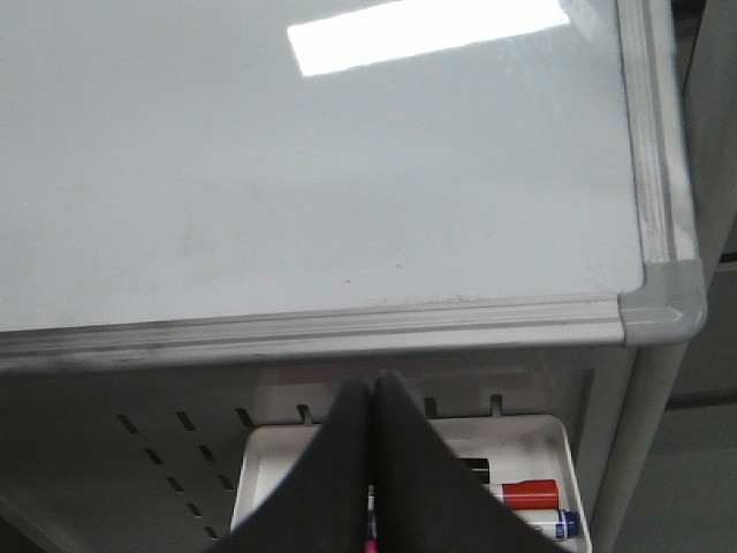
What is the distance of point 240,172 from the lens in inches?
9.66

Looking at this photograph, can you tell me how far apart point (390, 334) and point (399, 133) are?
0.084 m

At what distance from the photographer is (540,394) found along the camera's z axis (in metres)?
0.324

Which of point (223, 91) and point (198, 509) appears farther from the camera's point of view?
point (198, 509)

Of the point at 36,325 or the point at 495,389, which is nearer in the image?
the point at 36,325

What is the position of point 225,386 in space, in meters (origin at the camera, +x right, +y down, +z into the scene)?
(-0.084, 0.069, 0.320)

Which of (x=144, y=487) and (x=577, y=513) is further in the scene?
(x=144, y=487)

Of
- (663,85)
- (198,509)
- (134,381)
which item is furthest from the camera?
(198,509)

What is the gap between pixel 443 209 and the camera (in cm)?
23.2

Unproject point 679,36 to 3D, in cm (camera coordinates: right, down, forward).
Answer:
(12.2, -9.1, 22.6)

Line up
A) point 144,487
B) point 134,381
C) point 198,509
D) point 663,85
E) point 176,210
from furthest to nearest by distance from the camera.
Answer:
1. point 198,509
2. point 144,487
3. point 134,381
4. point 176,210
5. point 663,85

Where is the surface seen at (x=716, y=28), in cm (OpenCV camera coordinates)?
(11.4, -7.9, 18.9)

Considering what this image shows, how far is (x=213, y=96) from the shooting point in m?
0.248

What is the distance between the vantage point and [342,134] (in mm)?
241

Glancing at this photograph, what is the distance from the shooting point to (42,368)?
0.804 feet

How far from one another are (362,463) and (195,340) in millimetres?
172

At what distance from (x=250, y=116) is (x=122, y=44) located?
2.60 inches

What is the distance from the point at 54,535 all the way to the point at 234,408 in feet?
0.927

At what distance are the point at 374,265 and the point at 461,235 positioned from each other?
0.123 feet

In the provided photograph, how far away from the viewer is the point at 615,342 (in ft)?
0.707

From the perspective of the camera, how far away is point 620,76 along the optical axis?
0.225m

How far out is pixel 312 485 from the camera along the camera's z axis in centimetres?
7.5

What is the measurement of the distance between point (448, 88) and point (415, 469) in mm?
189
